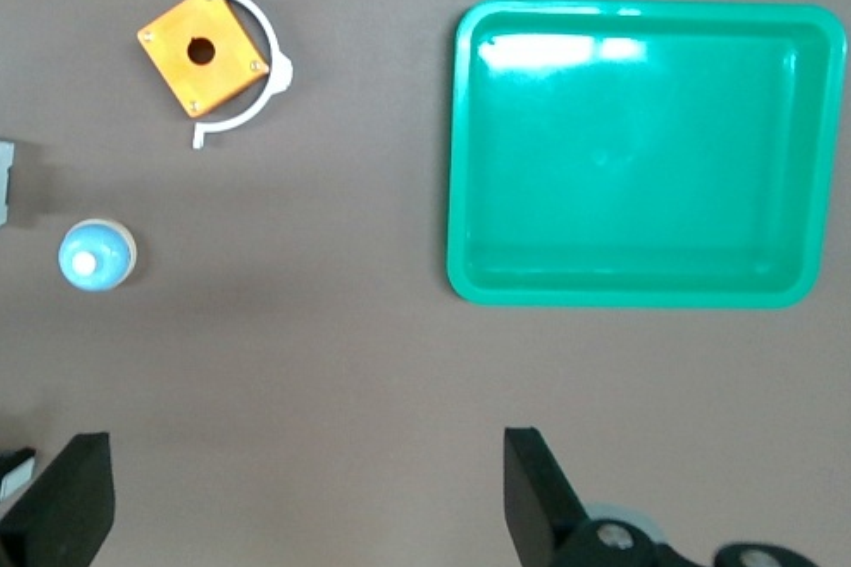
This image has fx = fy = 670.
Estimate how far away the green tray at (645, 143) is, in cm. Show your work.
Physical size ≈ 33.3 cm
Edge pixels: (451, 150), (832, 157)
Size in pixels = √((832 - 451)² + (157 - 150)²) = 381 px
Depth = focal length · physical size / size in pixels = 670 · 33.3 / 381 = 58.6 cm
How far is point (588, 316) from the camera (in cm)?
61.8
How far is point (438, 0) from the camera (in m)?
0.573
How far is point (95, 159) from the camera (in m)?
0.590
